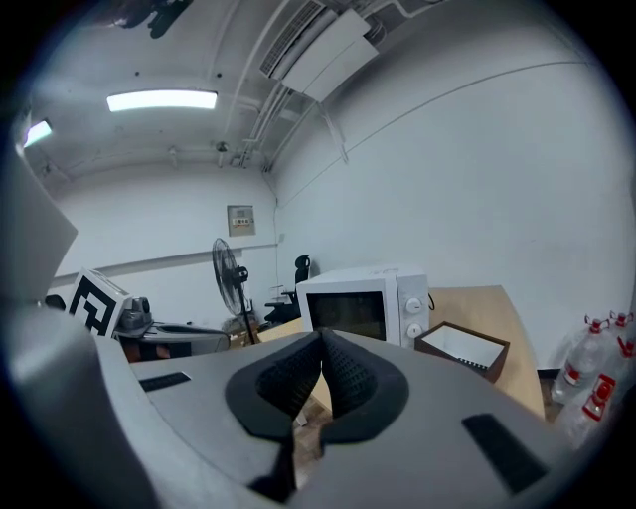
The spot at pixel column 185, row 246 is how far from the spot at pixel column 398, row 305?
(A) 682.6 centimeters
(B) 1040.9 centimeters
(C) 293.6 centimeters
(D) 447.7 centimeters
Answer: C
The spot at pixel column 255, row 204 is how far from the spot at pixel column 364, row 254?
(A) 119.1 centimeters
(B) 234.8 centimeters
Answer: B
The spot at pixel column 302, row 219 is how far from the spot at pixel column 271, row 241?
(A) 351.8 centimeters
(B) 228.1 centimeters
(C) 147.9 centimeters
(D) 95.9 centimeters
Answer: D
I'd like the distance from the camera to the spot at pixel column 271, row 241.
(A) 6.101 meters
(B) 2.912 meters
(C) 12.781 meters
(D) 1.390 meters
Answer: B
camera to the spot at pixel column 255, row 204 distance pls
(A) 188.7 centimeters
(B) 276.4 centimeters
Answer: B
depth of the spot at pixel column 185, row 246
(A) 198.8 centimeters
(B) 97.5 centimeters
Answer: A
